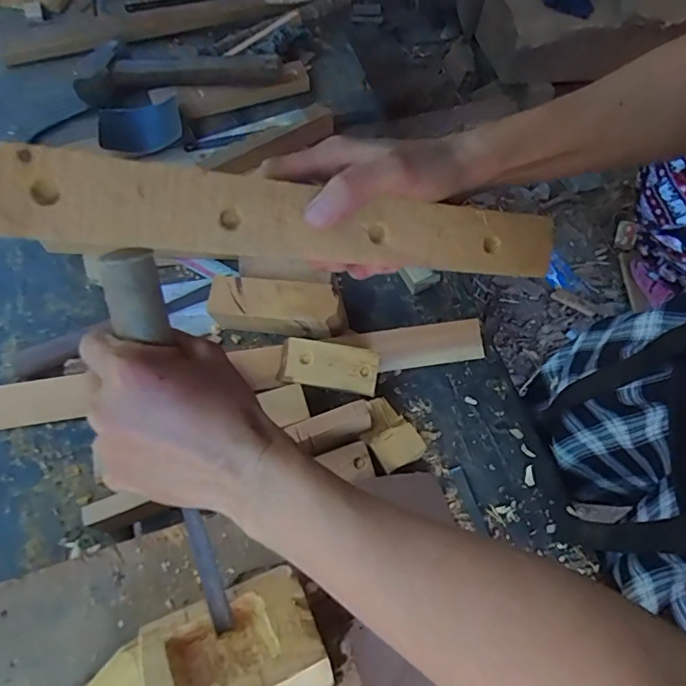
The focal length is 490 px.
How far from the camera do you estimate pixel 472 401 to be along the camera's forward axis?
589 mm

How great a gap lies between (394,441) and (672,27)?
1.391 metres

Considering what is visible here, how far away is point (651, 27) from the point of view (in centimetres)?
123.7

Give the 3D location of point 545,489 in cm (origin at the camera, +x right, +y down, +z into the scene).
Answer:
(22.0, 15.6, 54.8)

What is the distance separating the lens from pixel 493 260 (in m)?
0.335

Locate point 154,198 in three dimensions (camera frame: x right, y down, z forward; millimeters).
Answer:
(-93, -72, 239)

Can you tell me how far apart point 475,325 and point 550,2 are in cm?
119.9

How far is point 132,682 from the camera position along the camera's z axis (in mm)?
298

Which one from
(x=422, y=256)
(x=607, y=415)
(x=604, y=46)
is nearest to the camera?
(x=422, y=256)

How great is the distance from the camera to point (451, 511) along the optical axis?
541 mm

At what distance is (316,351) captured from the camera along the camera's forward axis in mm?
543

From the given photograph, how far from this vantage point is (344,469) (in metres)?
0.506

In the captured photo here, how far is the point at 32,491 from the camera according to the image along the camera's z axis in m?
0.530

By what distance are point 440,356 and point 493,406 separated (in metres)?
0.083

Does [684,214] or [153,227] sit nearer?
[153,227]

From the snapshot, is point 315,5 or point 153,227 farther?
point 315,5

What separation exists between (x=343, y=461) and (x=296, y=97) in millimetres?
602

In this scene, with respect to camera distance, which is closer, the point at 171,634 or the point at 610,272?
the point at 171,634

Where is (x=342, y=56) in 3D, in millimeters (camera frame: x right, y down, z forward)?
(-1, -521, 860)

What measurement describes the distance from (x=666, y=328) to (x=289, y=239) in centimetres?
36.8

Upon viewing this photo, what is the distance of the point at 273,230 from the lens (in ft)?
0.873

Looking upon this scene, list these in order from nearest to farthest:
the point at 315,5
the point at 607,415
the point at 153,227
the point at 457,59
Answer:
the point at 153,227 → the point at 607,415 → the point at 315,5 → the point at 457,59

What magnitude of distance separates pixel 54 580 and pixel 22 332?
36.1 centimetres
